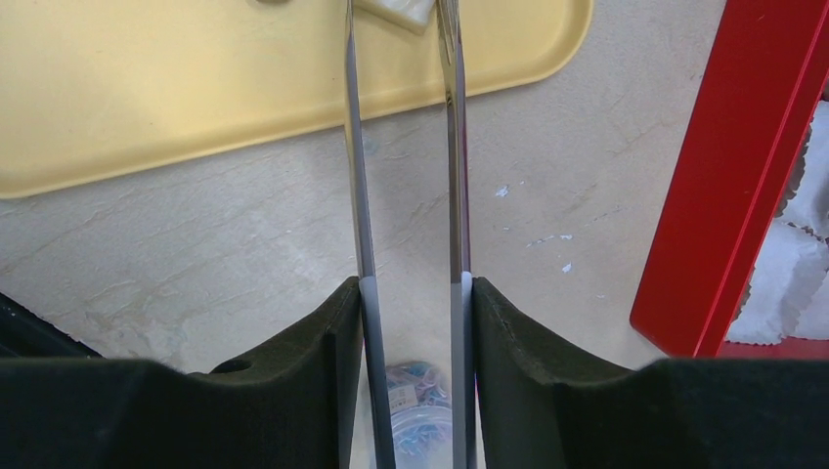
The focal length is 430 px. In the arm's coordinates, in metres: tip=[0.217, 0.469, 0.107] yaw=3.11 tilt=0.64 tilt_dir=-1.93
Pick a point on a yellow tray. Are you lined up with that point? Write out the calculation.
Yellow tray: at (148, 83)
Spot straight below the gripper: (380, 221)
Offset right in the image: about -0.103 m
Offset up in the image: about 0.071 m
Image right, in the arm's axes = (cos(yaw), sin(yaw)) = (cos(3.11), sin(3.11)) = (-1.000, 0.032)
Image up, in the arm's axes = (-sin(yaw), cos(yaw)) = (-0.032, -1.000)
Move = offset right * image right + offset up * image up = -0.103 * (-1.000, 0.032) + 0.071 * (-0.032, -1.000) = (0.101, -0.074) m
Target = tip + move = (0.217, 0.469) + (0.101, -0.074) = (0.318, 0.395) m
Length of the move = sqrt(0.101^2 + (-0.074)^2) = 0.125 m
Lined up (within 0.02 m)? 0.125 >= 0.02, so no
